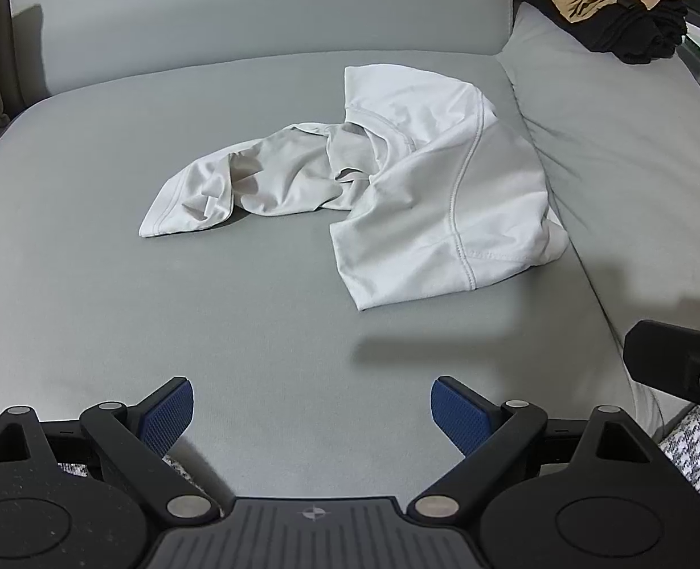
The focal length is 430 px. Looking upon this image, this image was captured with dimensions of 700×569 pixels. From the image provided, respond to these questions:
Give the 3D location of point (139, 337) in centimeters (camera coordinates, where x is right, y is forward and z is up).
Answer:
(-16.0, 29.5, -4.1)

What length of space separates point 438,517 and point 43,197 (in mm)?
534

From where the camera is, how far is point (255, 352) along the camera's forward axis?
291 mm

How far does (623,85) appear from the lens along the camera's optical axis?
0.406 m

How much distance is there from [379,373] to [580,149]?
1.109 ft

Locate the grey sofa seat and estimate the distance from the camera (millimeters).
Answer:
[113, 312], 308 millimeters

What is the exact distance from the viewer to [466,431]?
0.382ft

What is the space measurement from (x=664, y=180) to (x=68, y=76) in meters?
0.880

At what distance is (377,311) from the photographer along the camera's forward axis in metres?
0.311

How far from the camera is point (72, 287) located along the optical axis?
0.325 meters

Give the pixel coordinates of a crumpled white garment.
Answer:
[398, 177]

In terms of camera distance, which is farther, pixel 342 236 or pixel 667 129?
pixel 667 129

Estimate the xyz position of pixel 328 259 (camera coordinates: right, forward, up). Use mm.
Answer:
(-17, 343, 20)

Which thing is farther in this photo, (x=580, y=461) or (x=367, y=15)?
(x=367, y=15)

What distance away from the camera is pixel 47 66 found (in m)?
0.541

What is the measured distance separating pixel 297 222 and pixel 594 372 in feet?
0.909

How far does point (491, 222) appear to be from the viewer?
323 mm

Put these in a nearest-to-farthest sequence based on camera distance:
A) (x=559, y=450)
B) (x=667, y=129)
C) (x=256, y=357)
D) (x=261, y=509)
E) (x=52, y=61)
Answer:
(x=261, y=509)
(x=559, y=450)
(x=256, y=357)
(x=667, y=129)
(x=52, y=61)

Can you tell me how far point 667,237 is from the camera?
1.024 ft
